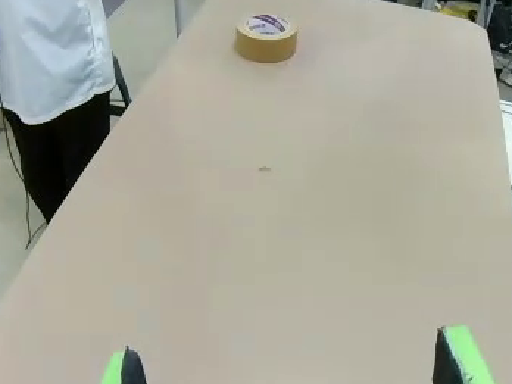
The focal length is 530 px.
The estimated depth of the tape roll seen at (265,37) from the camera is 88.4 cm.
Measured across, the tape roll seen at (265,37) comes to 10.5 cm.
